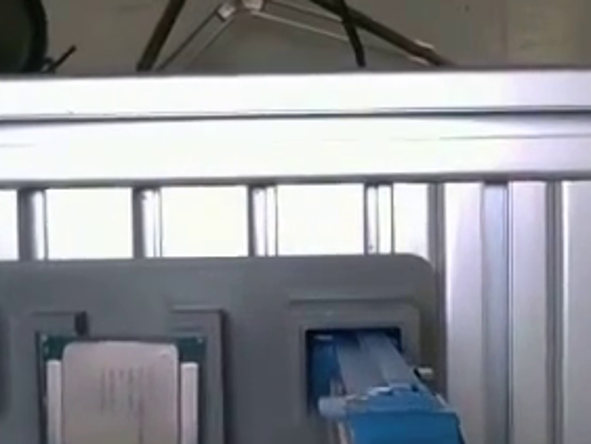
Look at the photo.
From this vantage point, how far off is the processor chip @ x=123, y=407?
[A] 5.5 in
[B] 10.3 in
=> B
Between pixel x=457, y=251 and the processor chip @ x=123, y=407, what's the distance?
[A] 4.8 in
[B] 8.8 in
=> A
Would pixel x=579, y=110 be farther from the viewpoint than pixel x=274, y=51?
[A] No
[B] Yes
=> A
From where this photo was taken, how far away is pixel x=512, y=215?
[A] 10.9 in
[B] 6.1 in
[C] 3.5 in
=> A
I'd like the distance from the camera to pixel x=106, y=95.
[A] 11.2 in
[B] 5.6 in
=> A
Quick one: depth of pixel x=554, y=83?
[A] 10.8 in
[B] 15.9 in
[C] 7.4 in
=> A
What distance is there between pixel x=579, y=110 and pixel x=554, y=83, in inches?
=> 0.5 in
